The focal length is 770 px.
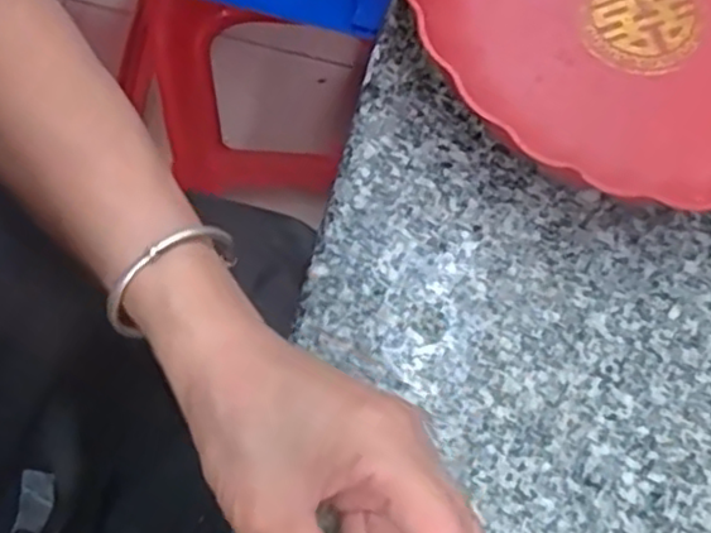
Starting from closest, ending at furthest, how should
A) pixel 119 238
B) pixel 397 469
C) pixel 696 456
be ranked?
pixel 397 469, pixel 119 238, pixel 696 456

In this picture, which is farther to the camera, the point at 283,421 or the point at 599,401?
the point at 599,401

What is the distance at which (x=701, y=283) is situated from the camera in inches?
13.88

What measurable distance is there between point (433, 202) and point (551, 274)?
63 mm

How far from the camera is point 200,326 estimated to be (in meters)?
0.28

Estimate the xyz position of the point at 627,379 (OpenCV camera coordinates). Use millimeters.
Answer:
(118, 50, 339)

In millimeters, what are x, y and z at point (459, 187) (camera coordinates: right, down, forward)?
(48, -36, 366)

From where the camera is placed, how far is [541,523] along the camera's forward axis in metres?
0.32

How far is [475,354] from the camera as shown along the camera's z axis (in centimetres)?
34.1

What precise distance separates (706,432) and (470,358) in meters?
0.10

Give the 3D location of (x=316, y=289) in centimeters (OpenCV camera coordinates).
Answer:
(-1.8, 1.2, 35.0)

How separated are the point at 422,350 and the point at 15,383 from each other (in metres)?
0.17

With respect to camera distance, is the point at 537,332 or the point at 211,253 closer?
the point at 211,253

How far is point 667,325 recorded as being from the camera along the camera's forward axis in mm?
347

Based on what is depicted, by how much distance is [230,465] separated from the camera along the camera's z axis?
259 mm

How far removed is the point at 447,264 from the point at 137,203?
139mm

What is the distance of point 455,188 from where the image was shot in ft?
1.20

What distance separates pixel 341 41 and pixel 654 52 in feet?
2.85

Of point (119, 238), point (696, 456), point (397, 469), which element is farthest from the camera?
point (696, 456)

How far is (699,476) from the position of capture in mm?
326

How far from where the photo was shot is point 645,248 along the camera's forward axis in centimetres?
35.8

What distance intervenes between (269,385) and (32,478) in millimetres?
116

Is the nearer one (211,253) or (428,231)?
(211,253)
